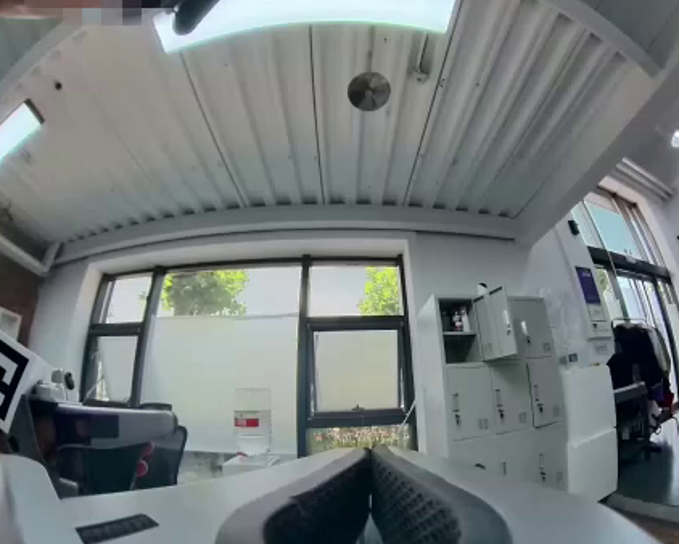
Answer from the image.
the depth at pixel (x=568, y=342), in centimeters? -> 178.9 cm.
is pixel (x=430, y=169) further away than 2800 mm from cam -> Nope.
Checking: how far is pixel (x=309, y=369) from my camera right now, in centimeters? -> 208.2 cm.
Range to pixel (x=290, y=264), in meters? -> 2.586 m.
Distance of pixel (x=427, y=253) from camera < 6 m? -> Yep.
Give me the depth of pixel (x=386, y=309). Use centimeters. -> 237.0 cm.
